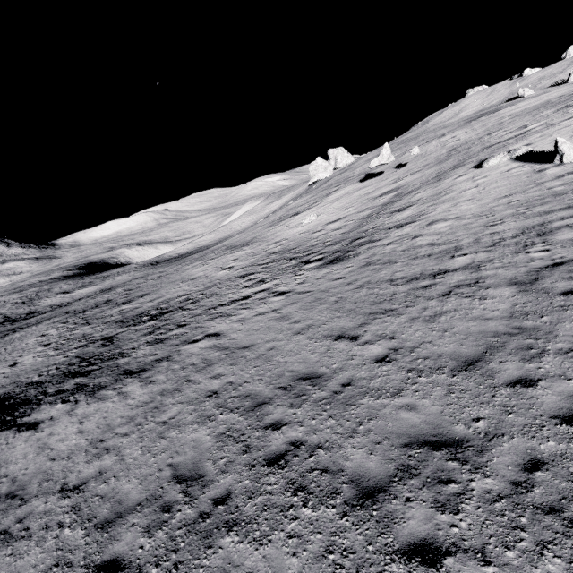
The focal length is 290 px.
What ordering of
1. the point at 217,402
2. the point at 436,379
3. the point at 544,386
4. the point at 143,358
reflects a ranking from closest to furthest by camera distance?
1. the point at 544,386
2. the point at 436,379
3. the point at 217,402
4. the point at 143,358

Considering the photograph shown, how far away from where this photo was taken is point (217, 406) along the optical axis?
920cm

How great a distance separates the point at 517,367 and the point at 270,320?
31.9ft

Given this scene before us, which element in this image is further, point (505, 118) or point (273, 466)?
point (505, 118)

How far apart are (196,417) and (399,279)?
32.7 ft

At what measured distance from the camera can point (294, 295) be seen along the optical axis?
1619 centimetres

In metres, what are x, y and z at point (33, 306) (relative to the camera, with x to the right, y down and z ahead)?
(-50.54, 4.03, 57.25)

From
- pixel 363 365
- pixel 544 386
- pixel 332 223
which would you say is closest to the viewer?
pixel 544 386

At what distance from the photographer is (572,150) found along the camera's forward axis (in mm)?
16062

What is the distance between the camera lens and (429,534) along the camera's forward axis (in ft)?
14.4

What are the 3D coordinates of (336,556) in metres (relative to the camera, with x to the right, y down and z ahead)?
(0.78, 4.26, 4.52)

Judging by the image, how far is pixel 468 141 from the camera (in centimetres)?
3127

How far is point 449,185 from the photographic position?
22203 millimetres

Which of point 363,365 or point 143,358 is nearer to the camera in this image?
point 363,365

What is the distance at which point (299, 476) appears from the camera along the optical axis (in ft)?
19.7

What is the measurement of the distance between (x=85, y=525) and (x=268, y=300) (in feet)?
38.7

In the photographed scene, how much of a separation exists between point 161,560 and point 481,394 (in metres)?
7.25

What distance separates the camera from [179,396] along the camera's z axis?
1056 cm

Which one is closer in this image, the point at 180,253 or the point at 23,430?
the point at 23,430

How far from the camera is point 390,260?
50.3ft

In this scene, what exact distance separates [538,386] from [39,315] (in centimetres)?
5944

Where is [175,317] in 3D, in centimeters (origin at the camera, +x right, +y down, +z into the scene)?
(-785, 218, 2019)

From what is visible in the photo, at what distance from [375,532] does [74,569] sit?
6036 millimetres
